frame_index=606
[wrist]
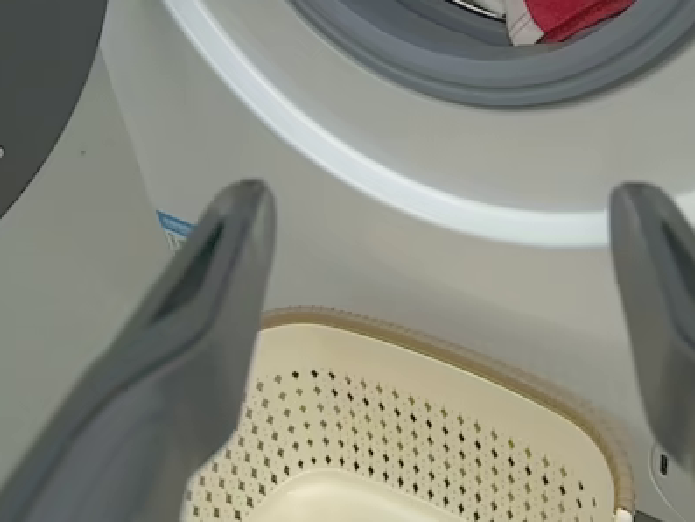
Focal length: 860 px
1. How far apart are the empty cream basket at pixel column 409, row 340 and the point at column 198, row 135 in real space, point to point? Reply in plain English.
Measured point to point, the empty cream basket at pixel column 409, row 340 and the point at column 198, row 135 are 19.2 centimetres apart.
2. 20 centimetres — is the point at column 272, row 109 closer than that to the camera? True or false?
False.
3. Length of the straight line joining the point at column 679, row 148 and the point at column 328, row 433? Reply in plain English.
In the real scene, the point at column 679, row 148 and the point at column 328, row 433 are separated by 32.1 centimetres, point to point.
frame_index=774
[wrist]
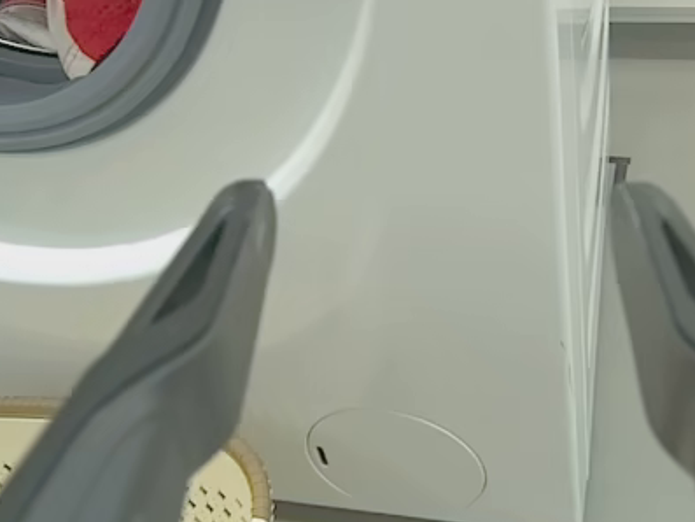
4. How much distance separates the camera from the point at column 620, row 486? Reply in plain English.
The distance between the lens and the point at column 620, row 486 is 56.6 centimetres.
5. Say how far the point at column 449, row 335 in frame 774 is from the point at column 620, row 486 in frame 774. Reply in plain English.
From the point at column 449, row 335 in frame 774 to the point at column 620, row 486 in frame 774 it is 21.7 centimetres.
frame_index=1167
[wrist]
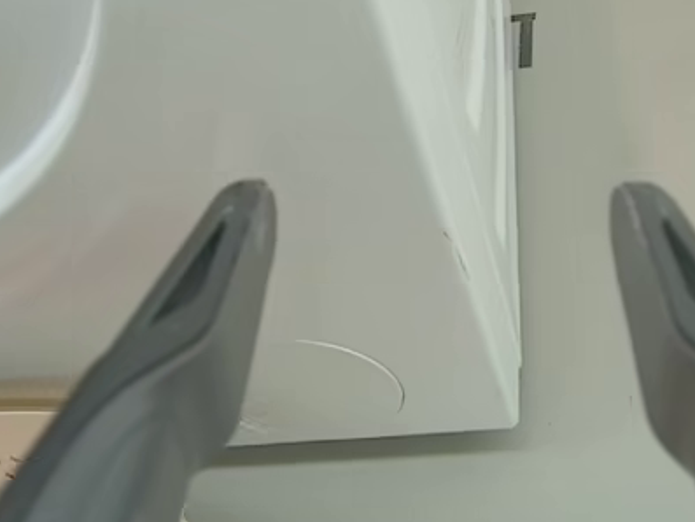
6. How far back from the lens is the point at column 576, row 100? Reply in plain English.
The distance between the camera and the point at column 576, row 100 comes out to 65.4 centimetres.
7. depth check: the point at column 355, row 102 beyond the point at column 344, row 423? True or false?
False.
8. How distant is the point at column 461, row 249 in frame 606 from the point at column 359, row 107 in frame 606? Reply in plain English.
The Euclidean distance from the point at column 359, row 107 in frame 606 to the point at column 461, row 249 in frame 606 measures 10.0 centimetres.
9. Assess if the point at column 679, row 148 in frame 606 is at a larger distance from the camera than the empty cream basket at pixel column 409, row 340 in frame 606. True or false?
False.
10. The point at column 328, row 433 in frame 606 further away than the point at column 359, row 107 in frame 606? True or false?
True.
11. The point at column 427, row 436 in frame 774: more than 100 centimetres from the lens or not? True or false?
False.
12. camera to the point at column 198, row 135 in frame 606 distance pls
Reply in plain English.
The point at column 198, row 135 in frame 606 is at a depth of 57.4 centimetres.
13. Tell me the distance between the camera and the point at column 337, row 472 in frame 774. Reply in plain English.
The depth of the point at column 337, row 472 in frame 774 is 52.9 centimetres.
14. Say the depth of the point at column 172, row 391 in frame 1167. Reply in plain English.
The camera sees the point at column 172, row 391 in frame 1167 at a depth of 8.0 centimetres.
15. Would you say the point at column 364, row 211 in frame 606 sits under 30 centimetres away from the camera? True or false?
False.
